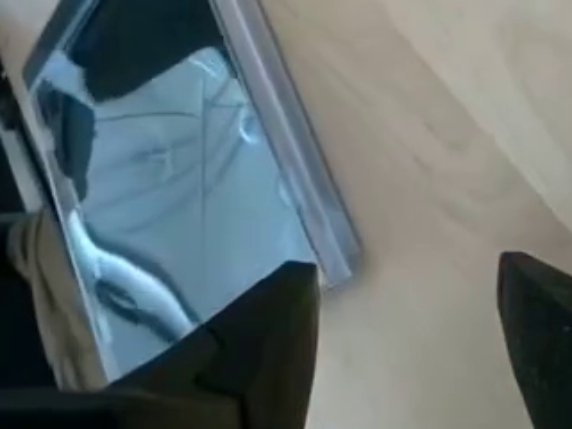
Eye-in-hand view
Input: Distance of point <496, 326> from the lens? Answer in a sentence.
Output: That's 0.134 m.
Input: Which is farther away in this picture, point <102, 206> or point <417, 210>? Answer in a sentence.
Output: Point <102, 206> is further away.
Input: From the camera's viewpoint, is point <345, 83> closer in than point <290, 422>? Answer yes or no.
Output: no
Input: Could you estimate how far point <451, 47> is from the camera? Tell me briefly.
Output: Looks like 0.132 m.
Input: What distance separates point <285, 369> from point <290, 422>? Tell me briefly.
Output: ~0.011 m
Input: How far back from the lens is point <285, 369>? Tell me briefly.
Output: Roughly 0.077 m from the viewpoint.
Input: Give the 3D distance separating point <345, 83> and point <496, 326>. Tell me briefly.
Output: About 0.074 m, straight-line.
